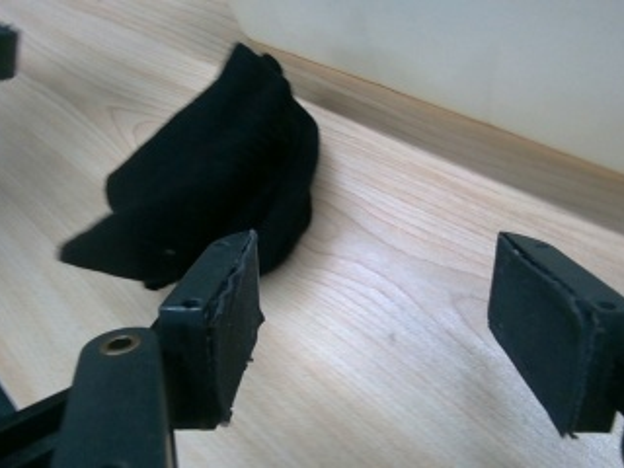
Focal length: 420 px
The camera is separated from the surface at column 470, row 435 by 13 cm.
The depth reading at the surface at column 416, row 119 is 19 cm.
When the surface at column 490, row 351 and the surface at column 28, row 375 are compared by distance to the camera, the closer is the surface at column 490, row 351.
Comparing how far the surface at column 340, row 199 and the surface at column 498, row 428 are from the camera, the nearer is the surface at column 498, row 428.
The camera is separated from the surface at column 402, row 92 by 20 cm.
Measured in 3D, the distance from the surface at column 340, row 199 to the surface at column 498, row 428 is 10 cm.
